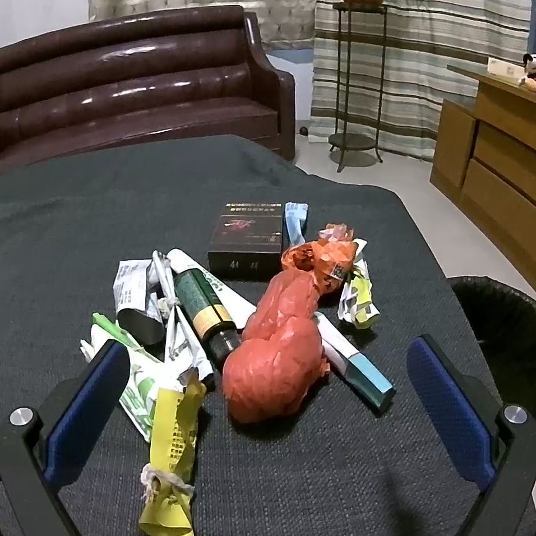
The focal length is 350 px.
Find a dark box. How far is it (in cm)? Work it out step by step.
Location: (248, 235)
Opposite edges: (211, 242), (283, 242)
Span in pixels = 283 - 211 = 72 px
Actual span ~ 5.6 cm
Depth = focal length * actual span / span in pixels = 350 * 5.6 / 72 = 27.2 cm
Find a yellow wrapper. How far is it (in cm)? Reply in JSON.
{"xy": [172, 453], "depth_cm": 14.1}
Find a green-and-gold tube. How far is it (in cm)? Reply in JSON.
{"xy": [203, 313], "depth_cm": 20.6}
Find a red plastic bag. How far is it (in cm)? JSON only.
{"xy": [276, 358], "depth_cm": 16.2}
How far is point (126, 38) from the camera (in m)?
1.709
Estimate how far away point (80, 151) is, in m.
1.422
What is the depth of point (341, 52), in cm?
178.6
